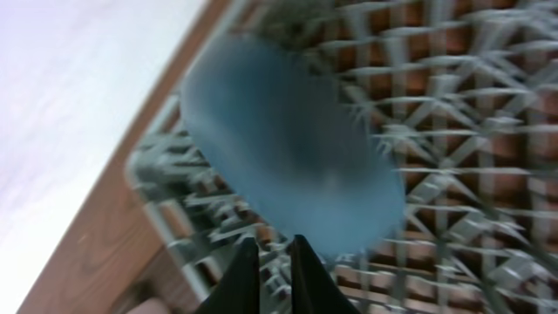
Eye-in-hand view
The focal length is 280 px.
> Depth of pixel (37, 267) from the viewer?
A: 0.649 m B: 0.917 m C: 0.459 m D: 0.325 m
A
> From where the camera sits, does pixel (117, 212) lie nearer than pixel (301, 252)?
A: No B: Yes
A
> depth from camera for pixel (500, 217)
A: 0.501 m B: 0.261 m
B
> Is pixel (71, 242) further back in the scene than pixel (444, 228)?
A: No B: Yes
B
